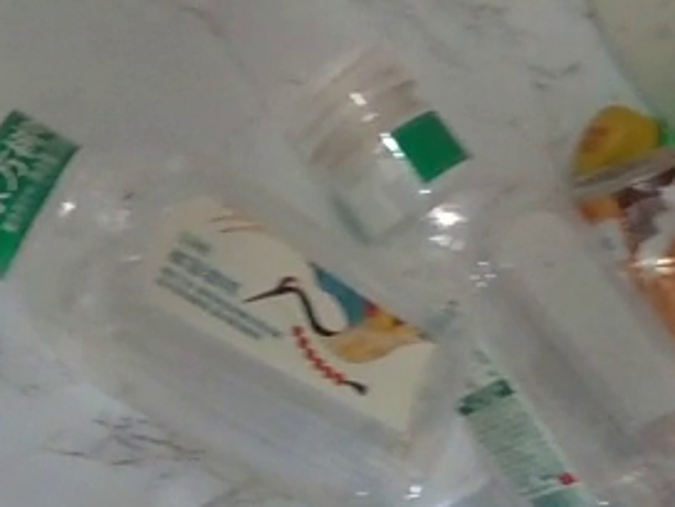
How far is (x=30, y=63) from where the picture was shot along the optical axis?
0.930 feet

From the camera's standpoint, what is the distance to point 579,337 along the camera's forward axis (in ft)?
0.901

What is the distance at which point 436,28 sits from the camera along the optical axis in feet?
1.206

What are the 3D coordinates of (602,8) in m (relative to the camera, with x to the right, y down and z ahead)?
(0.109, -0.101, 0.407)

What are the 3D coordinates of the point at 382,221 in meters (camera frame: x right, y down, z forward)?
(0.013, -0.010, 0.300)

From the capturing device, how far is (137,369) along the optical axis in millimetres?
228

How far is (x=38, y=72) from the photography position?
0.931 feet

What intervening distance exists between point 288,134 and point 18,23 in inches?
3.60

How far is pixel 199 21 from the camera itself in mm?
317

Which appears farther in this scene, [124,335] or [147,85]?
[147,85]

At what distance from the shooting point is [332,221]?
320 mm

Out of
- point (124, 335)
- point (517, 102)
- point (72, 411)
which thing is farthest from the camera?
point (517, 102)

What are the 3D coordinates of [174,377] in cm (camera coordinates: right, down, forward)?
(-3.9, 2.9, 22.7)

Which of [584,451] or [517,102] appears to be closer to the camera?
[584,451]

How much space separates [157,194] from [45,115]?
0.239ft

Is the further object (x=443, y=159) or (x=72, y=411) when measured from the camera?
(x=443, y=159)

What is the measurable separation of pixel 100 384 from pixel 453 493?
10.0 cm

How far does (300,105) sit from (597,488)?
14.2 centimetres

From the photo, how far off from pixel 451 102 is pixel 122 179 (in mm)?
165

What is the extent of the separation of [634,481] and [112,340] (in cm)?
14.8

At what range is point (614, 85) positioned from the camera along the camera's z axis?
40.7 centimetres

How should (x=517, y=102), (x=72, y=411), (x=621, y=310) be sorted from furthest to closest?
(x=517, y=102), (x=621, y=310), (x=72, y=411)

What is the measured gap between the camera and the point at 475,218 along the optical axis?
280 millimetres
